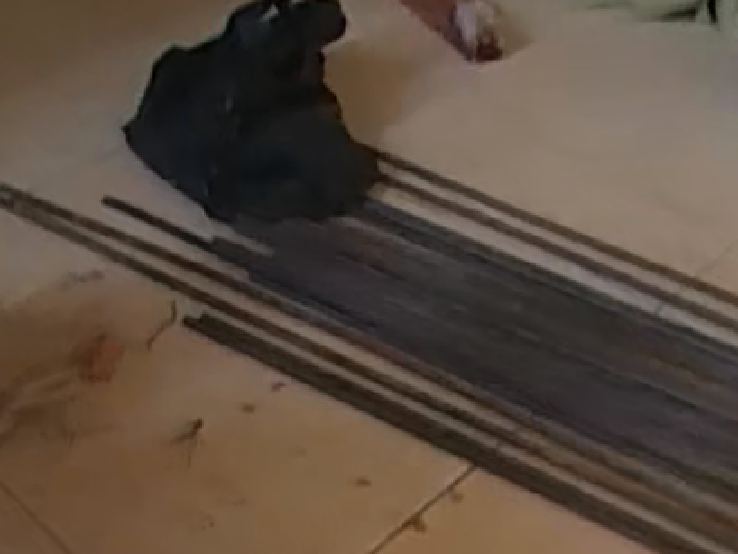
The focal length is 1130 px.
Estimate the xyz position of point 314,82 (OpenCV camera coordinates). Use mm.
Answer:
(-52, -188, 1085)

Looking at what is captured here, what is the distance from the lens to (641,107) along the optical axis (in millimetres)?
1306

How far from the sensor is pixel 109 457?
31.99 inches

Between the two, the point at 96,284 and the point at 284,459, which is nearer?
the point at 284,459

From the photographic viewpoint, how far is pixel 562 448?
2.767 feet

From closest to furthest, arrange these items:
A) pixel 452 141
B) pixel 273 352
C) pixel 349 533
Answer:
pixel 349 533
pixel 273 352
pixel 452 141

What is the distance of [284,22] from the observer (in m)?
1.09

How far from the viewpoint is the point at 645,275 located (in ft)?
3.29

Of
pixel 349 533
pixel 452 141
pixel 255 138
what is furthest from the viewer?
pixel 452 141

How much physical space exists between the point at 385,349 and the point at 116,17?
0.88 meters

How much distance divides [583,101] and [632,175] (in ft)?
0.43

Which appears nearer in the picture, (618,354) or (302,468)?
(302,468)

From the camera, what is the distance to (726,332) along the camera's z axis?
94.6cm

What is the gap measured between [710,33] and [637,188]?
282 millimetres

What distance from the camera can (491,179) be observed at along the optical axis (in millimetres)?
1254

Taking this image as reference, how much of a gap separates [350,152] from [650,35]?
52.0 centimetres

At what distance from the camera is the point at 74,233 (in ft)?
3.31

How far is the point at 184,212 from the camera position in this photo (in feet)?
3.37

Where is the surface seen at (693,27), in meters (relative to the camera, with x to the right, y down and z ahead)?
(0.398, -0.306, 1.398)

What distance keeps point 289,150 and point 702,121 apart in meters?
0.50

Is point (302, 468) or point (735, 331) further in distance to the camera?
point (735, 331)

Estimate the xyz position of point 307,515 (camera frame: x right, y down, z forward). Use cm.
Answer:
(-4.2, 16.4, 78.1)

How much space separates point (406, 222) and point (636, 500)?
34.5cm
